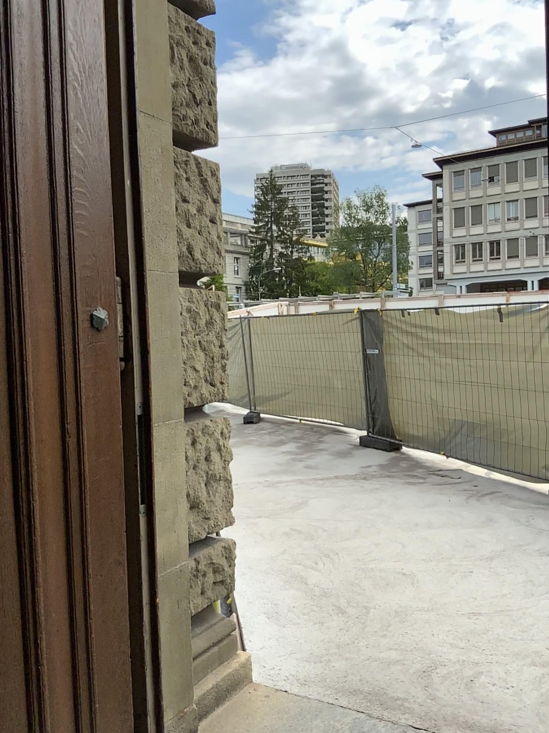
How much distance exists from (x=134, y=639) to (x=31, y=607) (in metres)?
0.43

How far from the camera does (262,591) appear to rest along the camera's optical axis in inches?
156

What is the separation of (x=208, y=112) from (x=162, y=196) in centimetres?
49

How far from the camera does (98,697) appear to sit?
1.77 m

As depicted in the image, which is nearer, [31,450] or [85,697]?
[31,450]

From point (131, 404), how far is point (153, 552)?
18.0 inches

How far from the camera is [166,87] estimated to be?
2.36m

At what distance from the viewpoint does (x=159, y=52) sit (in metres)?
2.32

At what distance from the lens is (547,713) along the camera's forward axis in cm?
256

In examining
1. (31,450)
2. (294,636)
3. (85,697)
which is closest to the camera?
(31,450)

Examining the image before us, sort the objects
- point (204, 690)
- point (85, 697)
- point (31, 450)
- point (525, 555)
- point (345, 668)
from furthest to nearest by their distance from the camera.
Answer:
point (525, 555), point (345, 668), point (204, 690), point (85, 697), point (31, 450)

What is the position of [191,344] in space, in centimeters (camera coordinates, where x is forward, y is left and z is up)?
(251, 30, 8)

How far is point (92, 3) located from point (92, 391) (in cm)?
100

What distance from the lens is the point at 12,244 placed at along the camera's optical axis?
153 cm

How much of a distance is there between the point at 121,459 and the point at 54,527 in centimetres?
28

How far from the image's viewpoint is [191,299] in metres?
2.50

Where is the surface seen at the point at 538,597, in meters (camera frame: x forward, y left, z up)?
(3.71, -1.44, -1.26)

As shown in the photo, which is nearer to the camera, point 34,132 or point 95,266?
point 34,132

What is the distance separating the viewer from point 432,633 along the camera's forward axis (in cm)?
330

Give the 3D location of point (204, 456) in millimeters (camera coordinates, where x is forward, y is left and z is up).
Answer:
(2644, 270, -347)

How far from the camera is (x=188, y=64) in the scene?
8.44 ft

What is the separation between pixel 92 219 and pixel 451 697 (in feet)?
7.29
